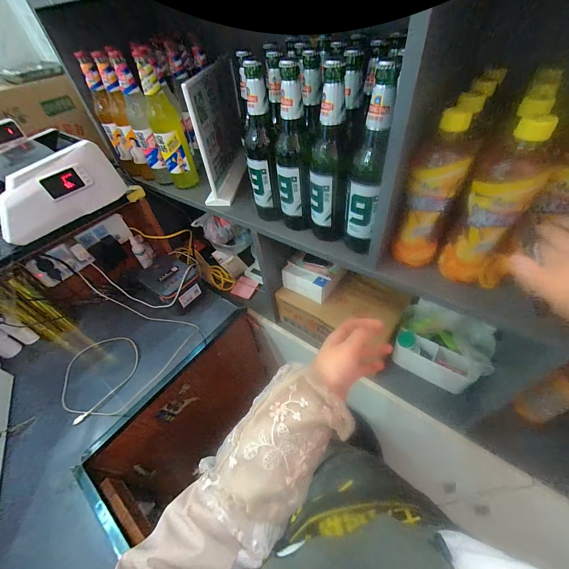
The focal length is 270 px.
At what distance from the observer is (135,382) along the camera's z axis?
697 millimetres

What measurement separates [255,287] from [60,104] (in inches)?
45.74

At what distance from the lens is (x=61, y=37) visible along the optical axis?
22.46 inches

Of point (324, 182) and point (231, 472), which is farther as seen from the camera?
point (324, 182)

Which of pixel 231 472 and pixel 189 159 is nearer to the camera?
pixel 231 472

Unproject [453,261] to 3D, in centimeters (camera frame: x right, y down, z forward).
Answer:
(25.0, -3.5, 39.9)

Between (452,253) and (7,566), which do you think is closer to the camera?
(452,253)

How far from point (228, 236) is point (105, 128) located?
414 millimetres

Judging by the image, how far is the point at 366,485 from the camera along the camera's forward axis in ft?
1.561

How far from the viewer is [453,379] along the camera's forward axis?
0.600 meters

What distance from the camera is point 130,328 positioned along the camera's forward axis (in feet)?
3.021

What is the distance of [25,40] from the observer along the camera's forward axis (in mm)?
1215

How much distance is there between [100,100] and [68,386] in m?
0.707

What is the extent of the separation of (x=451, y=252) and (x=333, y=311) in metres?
0.342

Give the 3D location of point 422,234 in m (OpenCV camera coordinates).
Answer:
(0.204, -0.073, 0.399)

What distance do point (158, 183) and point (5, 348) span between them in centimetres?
61.5

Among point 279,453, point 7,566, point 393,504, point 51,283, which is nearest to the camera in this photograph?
point 279,453

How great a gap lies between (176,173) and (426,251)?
59.3cm

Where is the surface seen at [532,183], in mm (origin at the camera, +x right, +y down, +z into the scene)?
(272, -110, 295)

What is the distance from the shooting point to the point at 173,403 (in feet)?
2.403

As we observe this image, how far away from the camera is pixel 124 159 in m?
0.760

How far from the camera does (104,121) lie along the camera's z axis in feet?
2.259

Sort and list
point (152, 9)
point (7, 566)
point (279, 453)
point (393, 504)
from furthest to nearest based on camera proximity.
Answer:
1. point (152, 9)
2. point (7, 566)
3. point (393, 504)
4. point (279, 453)
